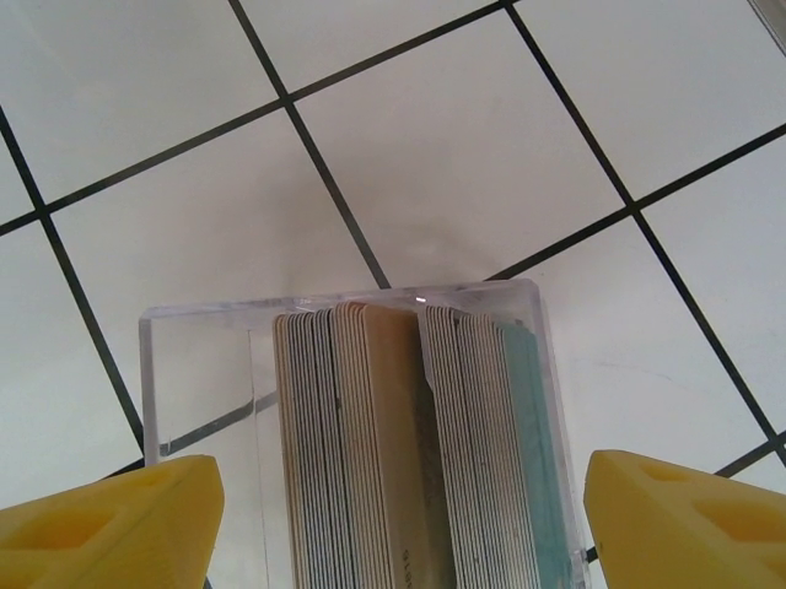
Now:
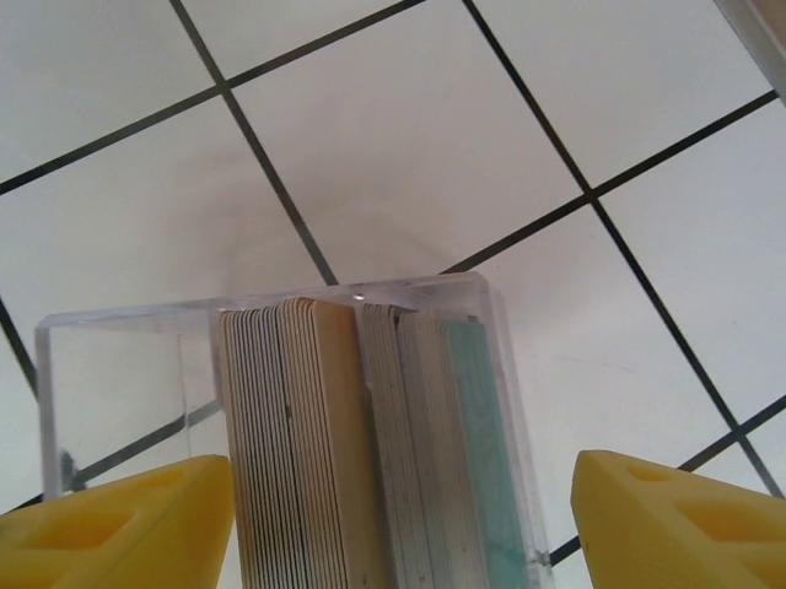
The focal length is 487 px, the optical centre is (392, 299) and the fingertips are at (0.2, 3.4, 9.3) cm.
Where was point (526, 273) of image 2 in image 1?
[568, 280]
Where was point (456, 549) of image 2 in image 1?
[508, 534]
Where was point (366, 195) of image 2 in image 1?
[417, 204]
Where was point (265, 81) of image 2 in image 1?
[326, 95]
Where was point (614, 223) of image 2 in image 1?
[655, 235]
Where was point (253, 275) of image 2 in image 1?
[313, 276]
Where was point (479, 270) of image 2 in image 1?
[527, 277]
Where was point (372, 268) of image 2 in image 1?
[422, 271]
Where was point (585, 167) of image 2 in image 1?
[627, 181]
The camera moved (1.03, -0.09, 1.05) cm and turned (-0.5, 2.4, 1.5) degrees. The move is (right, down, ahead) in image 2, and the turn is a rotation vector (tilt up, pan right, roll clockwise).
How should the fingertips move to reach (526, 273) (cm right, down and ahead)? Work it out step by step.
Match in image 1: (568, 280)
Lens distortion: small
Without the rotation = (568, 280) rotated by (0.5, -2.4, -1.5) degrees = (545, 272)
Disparity in x = 545 - 526 = 19 px
Pixels from centre = 545 - 392 = 153 px
Depth = (focal length * move right - pixels from centre * move ahead) / disparity = (487 * 1.03 - 153 * 1.05) / 19 = (501.61 - 160.65) / 19 = 340.96 / 19 = 17.9 cm
Right of the camera = (x - centre x) * depth / focal length = (526 - 392) * 17.9 / 487 = 4.9 cm
Down from the camera = (y - centre y) * depth / focal length = (273 - 299) * 17.9 / 487 = -1.0 cm
From the fingertips = (right, down, depth) - fingertips = (4.9, -1.0, 17.9) - (0.2, 3.4, 9.3) = (4.7, -4.4, 8.6) cm
Is that point where the fingertips would close? no
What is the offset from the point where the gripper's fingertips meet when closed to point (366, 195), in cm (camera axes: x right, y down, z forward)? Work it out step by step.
Match in image 1: (417, 204)
Lens distortion: small
Without the rotation = (417, 204) rotated by (0.5, -2.4, -1.5) degrees = (394, 199)
Disparity in x = 394 - 366 = 28 px
Pixels from centre = 394 - 392 = 2 px
Depth = (focal length * move right - pixels from centre * move ahead) / disparity = (487 * 1.03 - 2 * 1.05) / 28 = (501.61 - 2.1) / 28 = 499.51 / 28 = 17.8 cm
Right of the camera = (x - centre x) * depth / focal length = (366 - 392) * 17.8 / 487 = -1.0 cm
Down from the camera = (y - centre y) * depth / focal length = (195 - 299) * 17.8 / 487 = -3.8 cm
From the fingertips = (right, down, depth) - fingertips = (-1.0, -3.8, 17.8) - (0.2, 3.4, 9.3) = (-1.2, -7.2, 8.5) cm
Is that point where the fingertips would close? no
